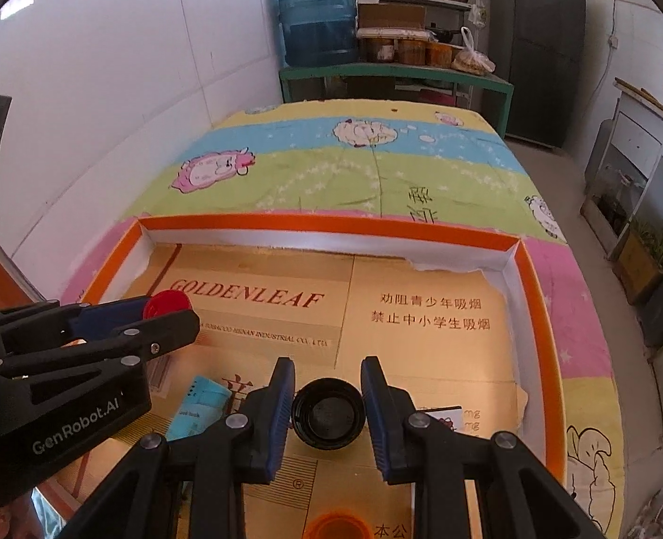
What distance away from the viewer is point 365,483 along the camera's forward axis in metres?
0.10

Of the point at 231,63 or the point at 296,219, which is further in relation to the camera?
the point at 231,63

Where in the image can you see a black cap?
(328, 413)

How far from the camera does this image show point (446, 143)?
13.34 inches

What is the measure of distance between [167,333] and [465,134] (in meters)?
0.44

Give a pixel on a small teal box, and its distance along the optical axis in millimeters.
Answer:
(198, 407), 121 millimeters

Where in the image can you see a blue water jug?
(316, 18)

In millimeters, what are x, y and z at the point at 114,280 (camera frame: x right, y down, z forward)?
(-176, 5, 187)

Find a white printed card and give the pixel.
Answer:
(450,419)

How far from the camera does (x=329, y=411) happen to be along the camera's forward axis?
0.12 metres

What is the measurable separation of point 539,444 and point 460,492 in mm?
95

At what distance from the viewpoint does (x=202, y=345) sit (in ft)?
0.52

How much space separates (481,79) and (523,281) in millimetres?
958

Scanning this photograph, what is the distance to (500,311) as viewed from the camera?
0.16 metres

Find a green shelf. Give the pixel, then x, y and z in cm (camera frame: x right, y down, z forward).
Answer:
[393, 71], at (20.5, -66.3, 78.6)

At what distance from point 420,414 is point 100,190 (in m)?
0.39

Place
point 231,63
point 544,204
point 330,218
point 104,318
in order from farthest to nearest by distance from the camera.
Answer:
point 231,63 > point 544,204 > point 330,218 > point 104,318

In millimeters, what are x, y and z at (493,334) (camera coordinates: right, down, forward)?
(97, 37, 150)

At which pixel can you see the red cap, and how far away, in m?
(166, 304), 0.149 m

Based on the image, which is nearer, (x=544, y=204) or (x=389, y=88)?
(x=544, y=204)

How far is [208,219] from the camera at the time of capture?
20.1 cm

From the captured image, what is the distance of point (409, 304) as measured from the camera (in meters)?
0.17

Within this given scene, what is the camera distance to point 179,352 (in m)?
0.15
